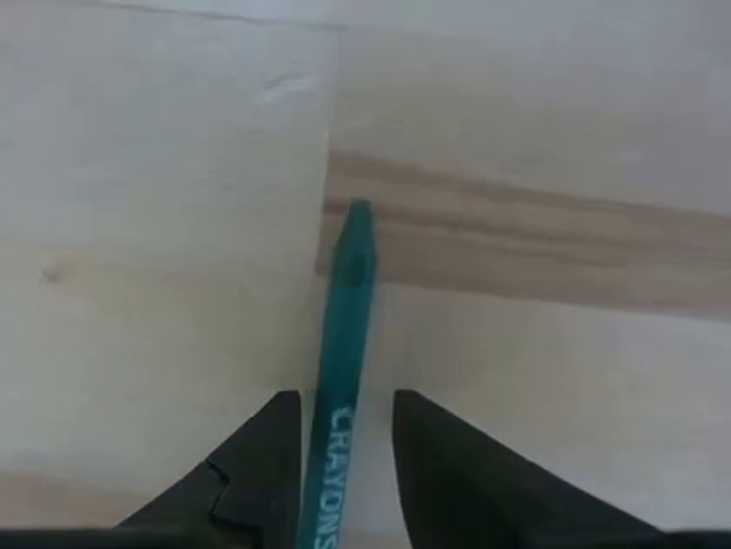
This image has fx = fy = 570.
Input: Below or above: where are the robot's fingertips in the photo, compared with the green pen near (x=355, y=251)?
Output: below
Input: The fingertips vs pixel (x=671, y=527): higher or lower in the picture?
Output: higher
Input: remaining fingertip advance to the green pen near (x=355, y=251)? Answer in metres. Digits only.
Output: 0.006
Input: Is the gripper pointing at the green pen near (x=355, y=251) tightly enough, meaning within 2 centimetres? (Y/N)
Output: N
